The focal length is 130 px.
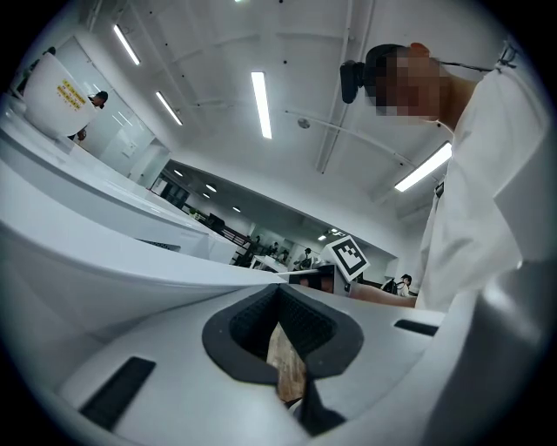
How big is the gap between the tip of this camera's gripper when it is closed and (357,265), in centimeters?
14.8

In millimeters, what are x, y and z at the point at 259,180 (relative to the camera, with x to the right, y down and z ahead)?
(-486, -1098, 3481)

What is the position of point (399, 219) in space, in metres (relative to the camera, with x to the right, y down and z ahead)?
(3.623, -0.055, 3.071)

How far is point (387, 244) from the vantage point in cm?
303.7

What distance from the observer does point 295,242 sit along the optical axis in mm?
5028

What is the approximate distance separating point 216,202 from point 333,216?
4473mm

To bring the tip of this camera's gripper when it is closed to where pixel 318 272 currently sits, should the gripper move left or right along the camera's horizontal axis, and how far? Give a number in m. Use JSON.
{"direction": "right", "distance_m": 0.057}

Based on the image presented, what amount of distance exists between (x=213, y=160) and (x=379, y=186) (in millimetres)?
4811

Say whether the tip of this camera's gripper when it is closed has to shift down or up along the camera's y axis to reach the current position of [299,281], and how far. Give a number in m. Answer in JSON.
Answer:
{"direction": "down", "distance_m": 0.039}

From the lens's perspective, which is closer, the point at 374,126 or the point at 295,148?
the point at 374,126

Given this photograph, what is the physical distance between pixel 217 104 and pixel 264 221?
13.772 feet

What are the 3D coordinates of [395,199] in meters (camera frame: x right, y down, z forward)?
(3.171, -0.590, 2.817)

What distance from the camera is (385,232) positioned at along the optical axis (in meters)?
3.078

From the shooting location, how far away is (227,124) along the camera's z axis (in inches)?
131.55

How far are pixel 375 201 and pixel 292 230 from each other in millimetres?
3021

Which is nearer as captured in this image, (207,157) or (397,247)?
(397,247)

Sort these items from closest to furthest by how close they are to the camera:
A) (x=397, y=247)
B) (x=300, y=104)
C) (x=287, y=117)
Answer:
(x=300, y=104)
(x=287, y=117)
(x=397, y=247)

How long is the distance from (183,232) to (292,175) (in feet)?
11.580

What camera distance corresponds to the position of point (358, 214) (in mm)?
3183

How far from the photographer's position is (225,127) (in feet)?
11.478

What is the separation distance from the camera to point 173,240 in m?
0.158

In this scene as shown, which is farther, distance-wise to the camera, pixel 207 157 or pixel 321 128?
pixel 207 157

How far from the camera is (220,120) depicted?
10.780 ft

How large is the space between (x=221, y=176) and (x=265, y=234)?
2.660 meters

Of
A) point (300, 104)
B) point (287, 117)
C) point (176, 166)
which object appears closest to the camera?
point (300, 104)

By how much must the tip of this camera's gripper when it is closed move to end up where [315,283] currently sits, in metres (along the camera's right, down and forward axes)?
(0.052, 0.046, 0.083)

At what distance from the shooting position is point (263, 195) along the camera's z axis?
342.7 centimetres
